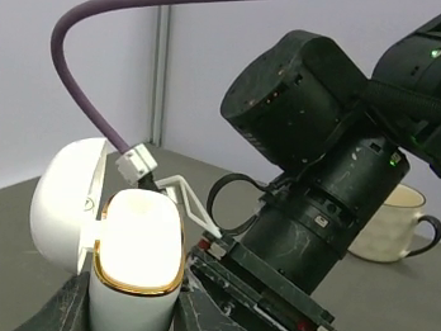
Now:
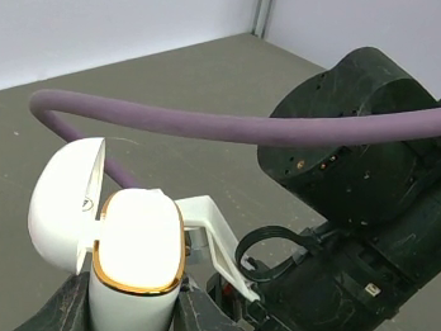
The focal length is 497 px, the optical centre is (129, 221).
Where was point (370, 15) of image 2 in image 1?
hidden
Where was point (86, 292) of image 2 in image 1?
on the gripper
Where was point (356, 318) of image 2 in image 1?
moved
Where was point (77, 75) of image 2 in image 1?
out of view
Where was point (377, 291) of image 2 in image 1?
moved
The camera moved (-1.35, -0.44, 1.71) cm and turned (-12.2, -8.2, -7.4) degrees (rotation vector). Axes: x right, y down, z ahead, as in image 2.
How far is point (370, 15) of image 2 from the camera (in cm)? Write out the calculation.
Same point in image 1: hidden, so can't triangulate
Depth ≈ 81.6 cm
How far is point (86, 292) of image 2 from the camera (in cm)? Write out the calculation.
Same point in image 1: it moves with the camera, so can't triangulate
Depth ≈ 12.7 cm
